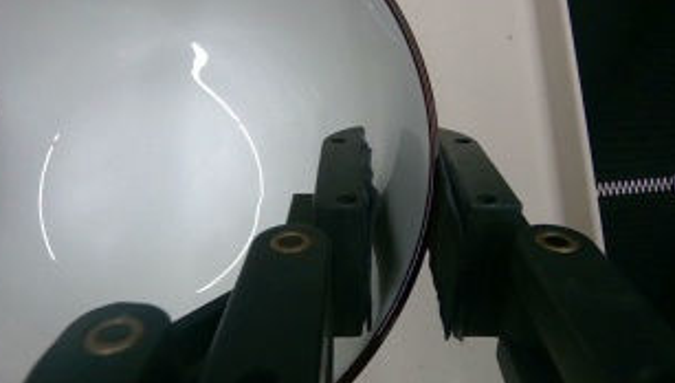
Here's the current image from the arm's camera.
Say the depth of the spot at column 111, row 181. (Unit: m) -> 0.135
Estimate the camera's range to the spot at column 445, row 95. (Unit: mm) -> 163
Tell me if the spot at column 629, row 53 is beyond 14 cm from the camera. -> yes
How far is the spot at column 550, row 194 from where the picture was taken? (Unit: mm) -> 162
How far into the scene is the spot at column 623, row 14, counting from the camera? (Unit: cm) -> 18.6
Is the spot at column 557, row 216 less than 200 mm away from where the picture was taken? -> yes
